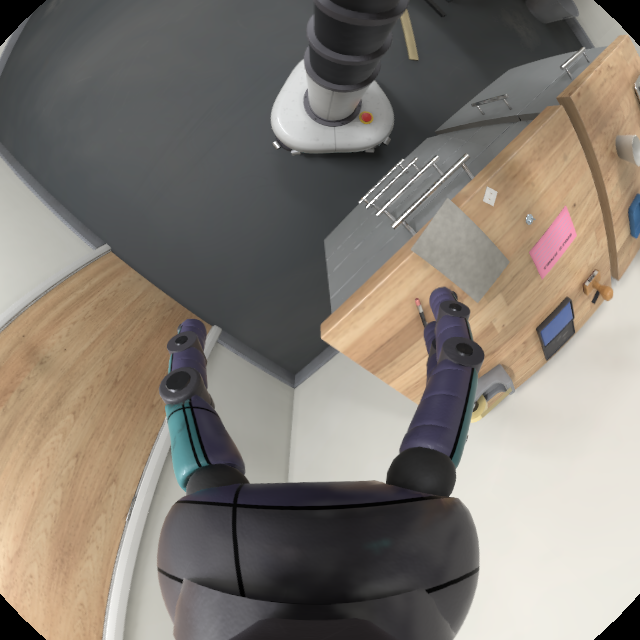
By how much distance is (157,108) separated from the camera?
2.333ft

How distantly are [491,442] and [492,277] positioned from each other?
427mm

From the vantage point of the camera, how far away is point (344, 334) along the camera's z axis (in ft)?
1.294

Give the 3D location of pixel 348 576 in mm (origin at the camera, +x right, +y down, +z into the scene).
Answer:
(3, 28, 18)

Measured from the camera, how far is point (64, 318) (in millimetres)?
674

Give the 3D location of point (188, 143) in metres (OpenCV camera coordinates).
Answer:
(-0.590, -0.792, 0.837)

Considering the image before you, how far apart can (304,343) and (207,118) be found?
1271mm

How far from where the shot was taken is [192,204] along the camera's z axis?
999 mm

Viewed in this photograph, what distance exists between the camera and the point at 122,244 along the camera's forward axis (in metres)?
1.068

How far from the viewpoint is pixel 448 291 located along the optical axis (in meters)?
0.084

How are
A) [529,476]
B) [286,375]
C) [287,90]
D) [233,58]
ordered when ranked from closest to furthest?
[529,476] → [287,90] → [233,58] → [286,375]

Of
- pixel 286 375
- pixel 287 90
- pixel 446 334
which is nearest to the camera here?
pixel 446 334

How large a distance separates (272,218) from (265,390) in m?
0.882

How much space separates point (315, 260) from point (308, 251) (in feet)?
0.182

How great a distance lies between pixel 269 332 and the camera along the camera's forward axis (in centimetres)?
139.4

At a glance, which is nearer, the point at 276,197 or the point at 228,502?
the point at 228,502

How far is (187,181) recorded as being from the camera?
36.86 inches

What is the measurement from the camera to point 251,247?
1130mm

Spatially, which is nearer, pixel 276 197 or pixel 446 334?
pixel 446 334

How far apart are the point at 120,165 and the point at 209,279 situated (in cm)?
82.1

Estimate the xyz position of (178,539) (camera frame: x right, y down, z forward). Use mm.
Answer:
(-21, 32, 23)

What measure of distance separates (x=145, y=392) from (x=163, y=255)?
0.709 m

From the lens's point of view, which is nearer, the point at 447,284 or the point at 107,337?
the point at 447,284
